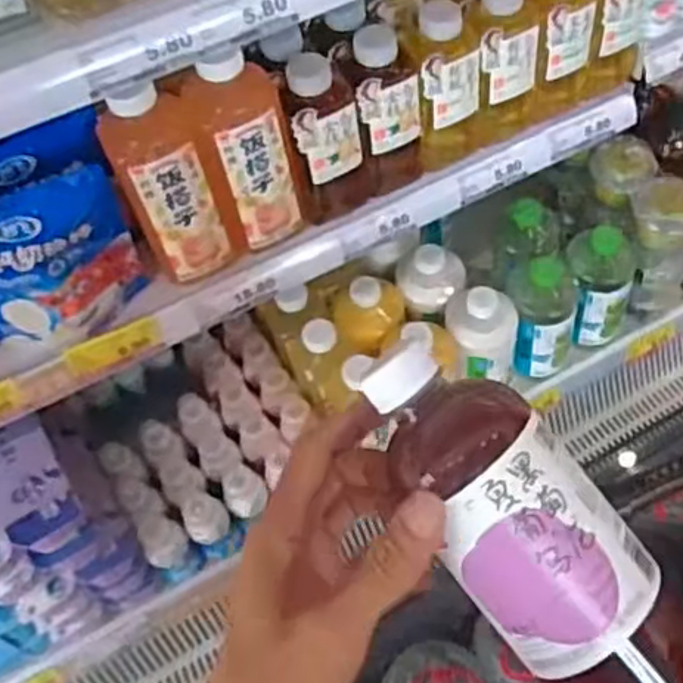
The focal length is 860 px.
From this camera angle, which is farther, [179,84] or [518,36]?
[518,36]

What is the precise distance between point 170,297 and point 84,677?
0.522 meters

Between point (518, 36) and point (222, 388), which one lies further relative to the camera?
point (222, 388)

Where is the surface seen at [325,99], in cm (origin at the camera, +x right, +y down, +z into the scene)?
(-1.3, -21.9, 75.8)

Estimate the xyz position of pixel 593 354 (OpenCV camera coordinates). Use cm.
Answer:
(35.0, 1.5, 116.4)

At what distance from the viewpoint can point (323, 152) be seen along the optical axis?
2.604 feet

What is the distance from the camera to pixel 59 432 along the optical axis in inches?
40.87

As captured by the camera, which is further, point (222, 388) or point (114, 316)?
point (222, 388)

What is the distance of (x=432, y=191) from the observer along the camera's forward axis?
2.963 ft

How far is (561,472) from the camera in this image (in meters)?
0.332

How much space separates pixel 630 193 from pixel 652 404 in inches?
13.69

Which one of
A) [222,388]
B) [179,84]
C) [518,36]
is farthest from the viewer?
[222,388]

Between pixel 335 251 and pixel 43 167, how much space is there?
0.968 feet

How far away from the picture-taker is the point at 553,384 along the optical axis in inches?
45.57

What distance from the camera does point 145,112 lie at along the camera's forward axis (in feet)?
2.318

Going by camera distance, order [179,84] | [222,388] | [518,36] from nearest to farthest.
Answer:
[179,84] → [518,36] → [222,388]

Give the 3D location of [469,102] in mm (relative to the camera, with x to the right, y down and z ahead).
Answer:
(130, -242, 837)

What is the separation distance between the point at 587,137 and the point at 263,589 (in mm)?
745

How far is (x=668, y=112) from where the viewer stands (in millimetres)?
1131

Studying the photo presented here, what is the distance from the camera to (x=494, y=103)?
2.854 feet

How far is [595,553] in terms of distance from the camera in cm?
32.7

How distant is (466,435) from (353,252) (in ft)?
1.924

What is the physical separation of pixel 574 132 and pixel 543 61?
0.120 meters
